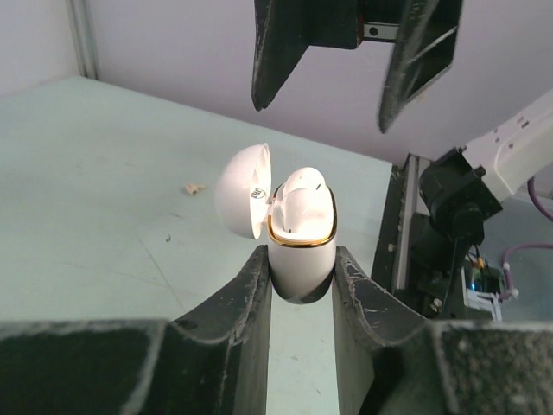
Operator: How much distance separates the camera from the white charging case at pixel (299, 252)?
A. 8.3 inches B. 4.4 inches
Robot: B. 4.4 inches
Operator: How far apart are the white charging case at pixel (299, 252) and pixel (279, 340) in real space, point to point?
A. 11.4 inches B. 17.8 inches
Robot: A. 11.4 inches
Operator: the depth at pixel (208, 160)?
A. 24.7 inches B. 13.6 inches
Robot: A. 24.7 inches
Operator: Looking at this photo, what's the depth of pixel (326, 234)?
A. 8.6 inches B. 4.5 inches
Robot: B. 4.5 inches
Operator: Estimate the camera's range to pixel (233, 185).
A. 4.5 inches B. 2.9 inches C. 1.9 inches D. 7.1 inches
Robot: A. 4.5 inches
